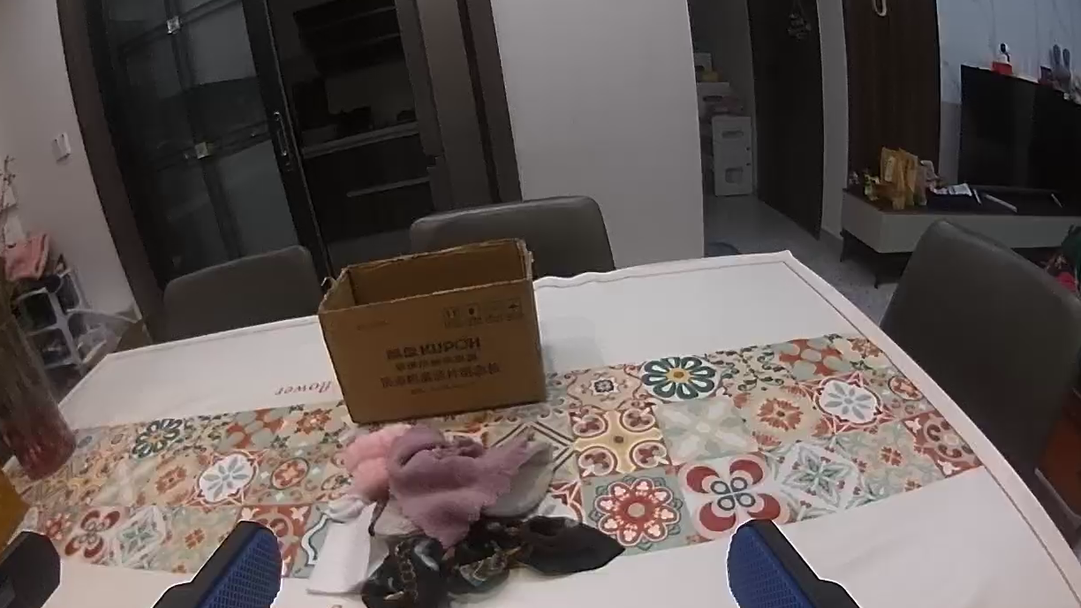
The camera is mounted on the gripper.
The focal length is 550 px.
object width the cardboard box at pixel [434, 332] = 226 mm
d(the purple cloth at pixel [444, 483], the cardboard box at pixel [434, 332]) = 179 mm
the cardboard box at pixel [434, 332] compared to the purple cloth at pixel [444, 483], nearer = the purple cloth
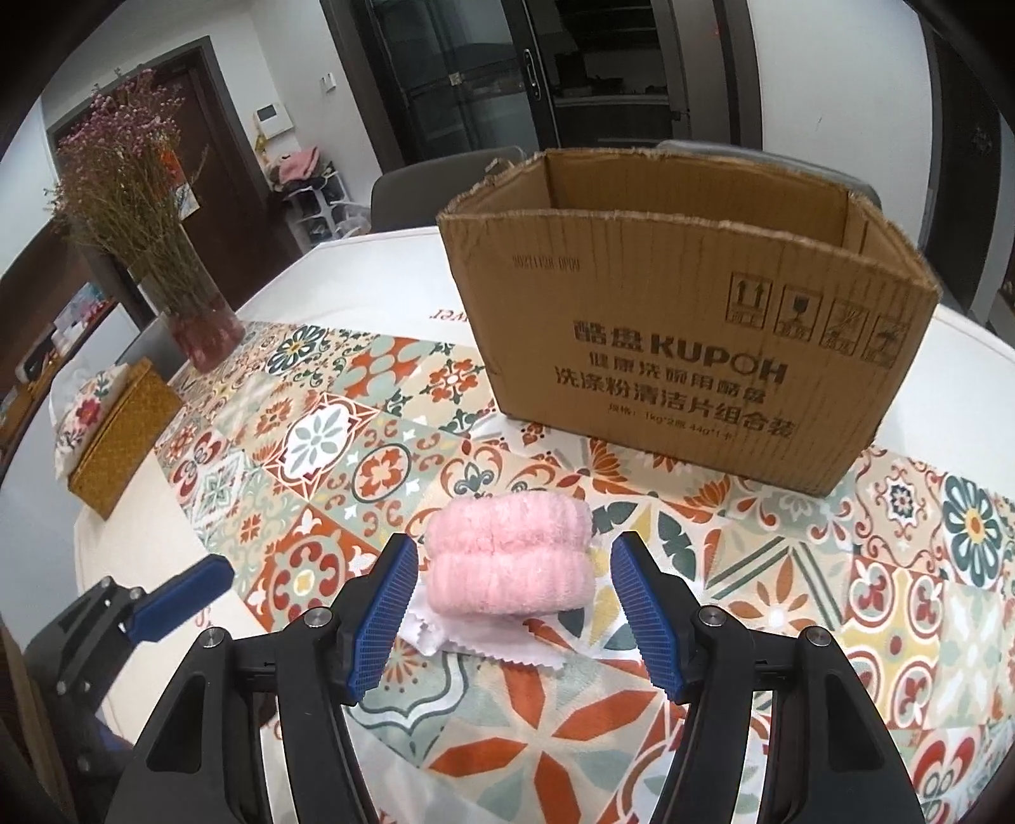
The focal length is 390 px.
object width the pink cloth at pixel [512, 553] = 68 mm
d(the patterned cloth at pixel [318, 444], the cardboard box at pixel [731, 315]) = 319 mm
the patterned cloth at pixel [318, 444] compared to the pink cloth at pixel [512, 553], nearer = the pink cloth
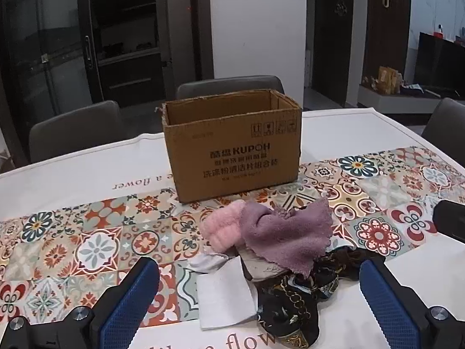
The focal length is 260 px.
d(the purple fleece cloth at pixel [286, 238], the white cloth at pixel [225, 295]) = 106 mm
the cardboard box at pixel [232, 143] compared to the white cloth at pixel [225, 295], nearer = the white cloth
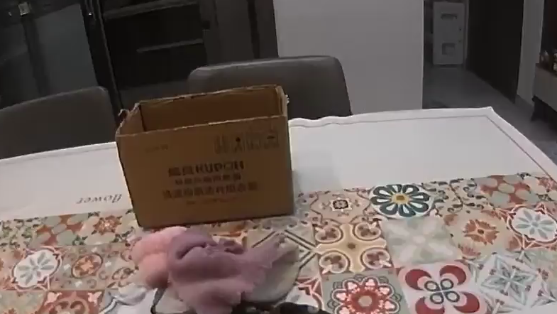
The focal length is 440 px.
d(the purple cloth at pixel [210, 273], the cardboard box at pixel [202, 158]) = 178 mm
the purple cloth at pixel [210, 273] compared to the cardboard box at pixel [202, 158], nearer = the purple cloth
